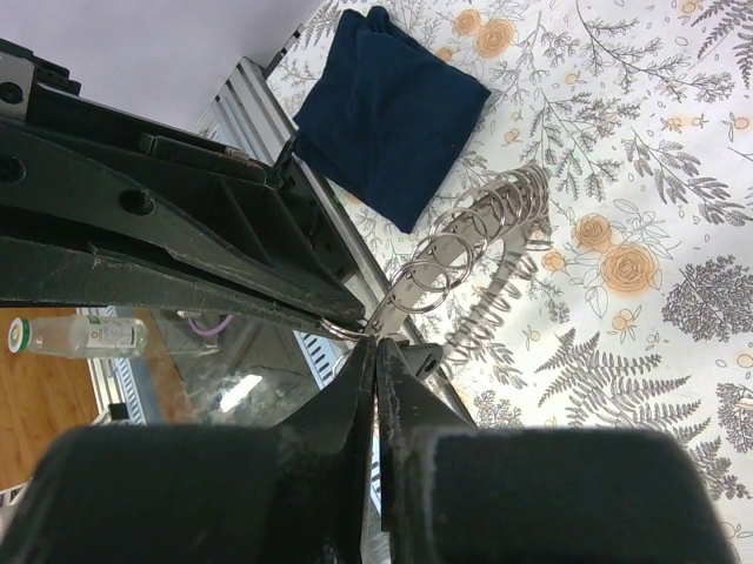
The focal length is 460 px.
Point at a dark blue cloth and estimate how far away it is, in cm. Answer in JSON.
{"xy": [388, 118], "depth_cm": 47.0}
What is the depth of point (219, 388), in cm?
62.0
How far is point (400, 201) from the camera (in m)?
0.470
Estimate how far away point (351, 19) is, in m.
0.496
